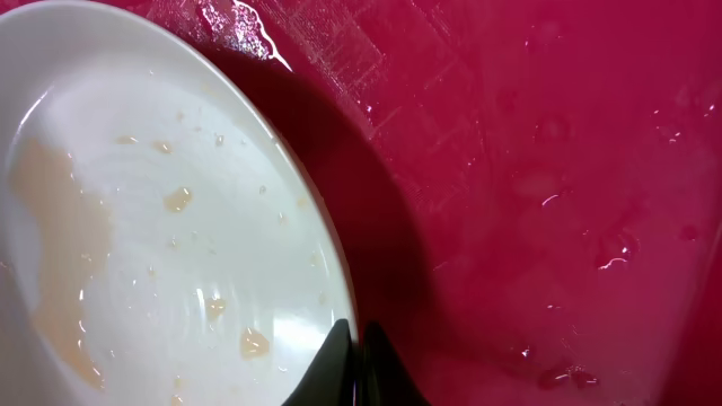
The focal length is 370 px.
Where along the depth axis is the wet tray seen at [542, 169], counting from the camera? Around 82mm
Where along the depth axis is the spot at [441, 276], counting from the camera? Around 95mm
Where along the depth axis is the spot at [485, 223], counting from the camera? Around 89mm
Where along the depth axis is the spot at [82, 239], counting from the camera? Around 133mm
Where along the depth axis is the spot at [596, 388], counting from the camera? Around 86mm
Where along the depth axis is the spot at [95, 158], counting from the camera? Around 123mm
